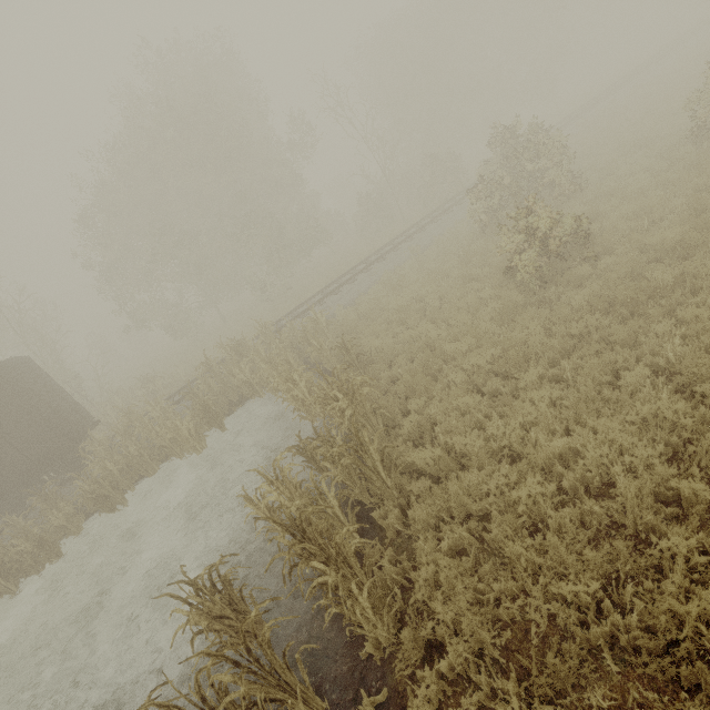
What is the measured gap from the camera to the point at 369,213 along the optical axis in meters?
27.5

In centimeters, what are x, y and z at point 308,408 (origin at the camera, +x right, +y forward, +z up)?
(-125, 962, -146)

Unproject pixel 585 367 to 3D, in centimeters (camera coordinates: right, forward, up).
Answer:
(372, 573, -21)

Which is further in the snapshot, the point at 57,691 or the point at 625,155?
the point at 625,155

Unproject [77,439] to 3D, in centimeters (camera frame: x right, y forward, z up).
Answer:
(-1081, 1380, -330)

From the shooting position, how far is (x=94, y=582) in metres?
9.29

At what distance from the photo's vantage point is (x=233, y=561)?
7266 mm

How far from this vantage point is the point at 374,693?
4.20 meters

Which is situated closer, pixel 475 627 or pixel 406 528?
pixel 475 627

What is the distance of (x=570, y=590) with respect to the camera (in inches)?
145

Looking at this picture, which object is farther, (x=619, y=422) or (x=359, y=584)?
(x=619, y=422)

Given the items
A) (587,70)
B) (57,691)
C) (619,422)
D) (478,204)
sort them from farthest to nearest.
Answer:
(587,70)
(478,204)
(57,691)
(619,422)

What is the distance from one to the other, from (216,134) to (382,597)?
24.3m

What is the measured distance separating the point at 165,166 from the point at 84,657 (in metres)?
23.1

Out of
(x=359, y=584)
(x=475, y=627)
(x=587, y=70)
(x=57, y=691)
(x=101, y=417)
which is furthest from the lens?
(x=587, y=70)

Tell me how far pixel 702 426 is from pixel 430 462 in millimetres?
3627

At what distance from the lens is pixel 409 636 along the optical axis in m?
4.08

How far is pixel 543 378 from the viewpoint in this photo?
6.80 m

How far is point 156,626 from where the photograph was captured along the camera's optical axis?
6.93m

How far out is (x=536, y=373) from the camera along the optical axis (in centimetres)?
674

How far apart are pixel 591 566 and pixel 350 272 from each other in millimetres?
17734

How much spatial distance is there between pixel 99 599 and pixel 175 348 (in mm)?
24418

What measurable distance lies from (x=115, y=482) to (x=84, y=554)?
2116mm
